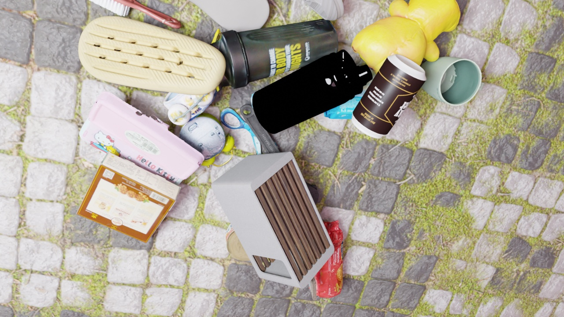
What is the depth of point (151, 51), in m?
0.626
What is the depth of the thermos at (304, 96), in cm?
69.7
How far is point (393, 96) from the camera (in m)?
0.637
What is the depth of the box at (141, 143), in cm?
72.0
